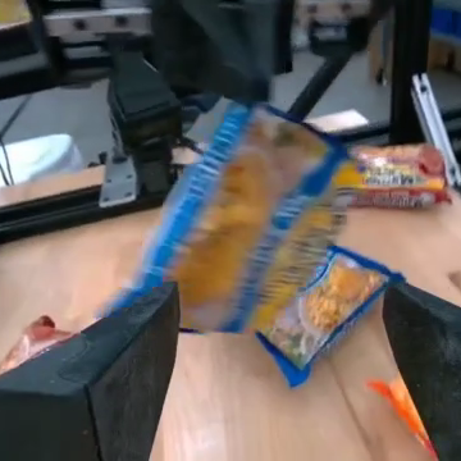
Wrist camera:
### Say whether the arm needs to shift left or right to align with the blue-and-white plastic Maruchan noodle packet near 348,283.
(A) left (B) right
B

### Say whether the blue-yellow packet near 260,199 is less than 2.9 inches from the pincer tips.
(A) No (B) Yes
B

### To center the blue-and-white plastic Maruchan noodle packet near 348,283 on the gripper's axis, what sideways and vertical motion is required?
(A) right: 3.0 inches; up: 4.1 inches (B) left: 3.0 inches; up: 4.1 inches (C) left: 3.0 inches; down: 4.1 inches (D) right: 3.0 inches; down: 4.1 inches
D

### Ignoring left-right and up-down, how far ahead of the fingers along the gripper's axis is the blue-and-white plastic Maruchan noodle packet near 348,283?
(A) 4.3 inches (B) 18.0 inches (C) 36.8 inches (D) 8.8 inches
D

